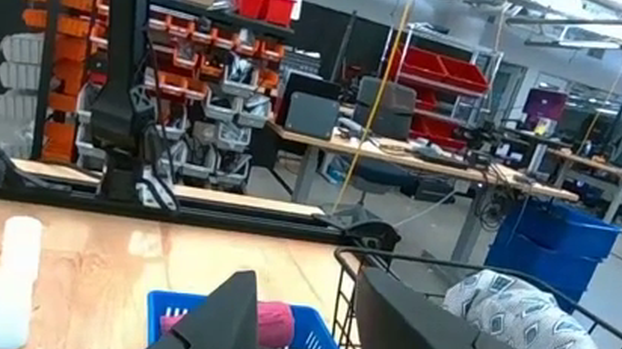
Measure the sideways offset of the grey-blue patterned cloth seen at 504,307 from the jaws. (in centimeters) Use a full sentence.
The off-center distance of the grey-blue patterned cloth seen at 504,307 from the gripper centerline is 18.8cm to the right.
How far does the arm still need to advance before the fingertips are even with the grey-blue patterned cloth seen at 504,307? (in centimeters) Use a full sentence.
Looking down the gripper's axis, the fingertips are behind the grey-blue patterned cloth seen at 504,307 by 24.6cm.
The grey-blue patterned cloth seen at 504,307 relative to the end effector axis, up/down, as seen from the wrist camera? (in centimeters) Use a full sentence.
In the tool frame, the grey-blue patterned cloth seen at 504,307's up/down displacement from the approach line is 16.1cm down.
